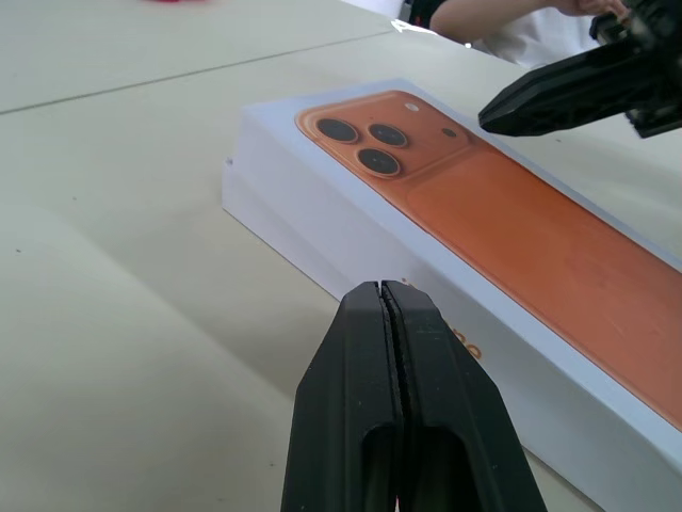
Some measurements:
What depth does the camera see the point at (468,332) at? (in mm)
114 mm
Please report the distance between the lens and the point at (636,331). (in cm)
11 cm
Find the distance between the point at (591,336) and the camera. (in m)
0.11 m
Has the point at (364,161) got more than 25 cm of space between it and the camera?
no
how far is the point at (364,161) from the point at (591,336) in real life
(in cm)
8 cm
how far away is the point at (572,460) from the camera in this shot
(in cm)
11 cm
